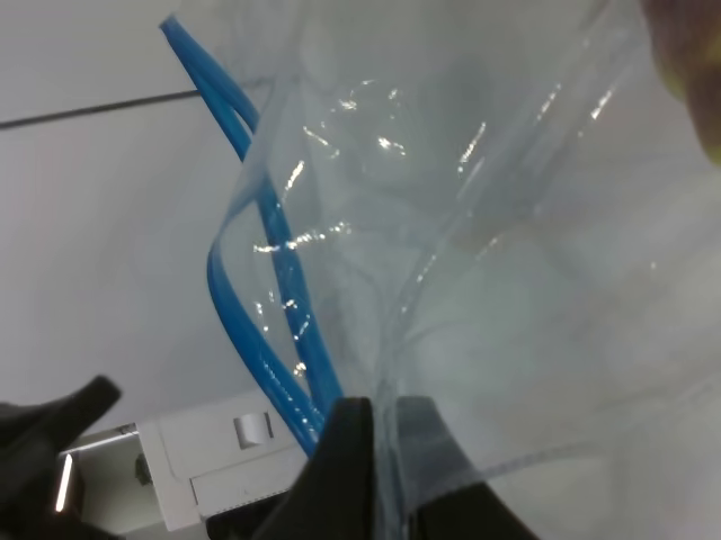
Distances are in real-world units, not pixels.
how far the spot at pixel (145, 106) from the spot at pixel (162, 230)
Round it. 0.15m
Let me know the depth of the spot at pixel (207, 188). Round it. 0.81m
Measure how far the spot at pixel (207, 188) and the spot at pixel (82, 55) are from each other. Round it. 0.19m
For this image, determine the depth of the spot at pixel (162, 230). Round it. 0.83m
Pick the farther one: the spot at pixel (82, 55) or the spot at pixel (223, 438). the spot at pixel (223, 438)
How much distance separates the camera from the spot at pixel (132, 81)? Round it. 0.75m
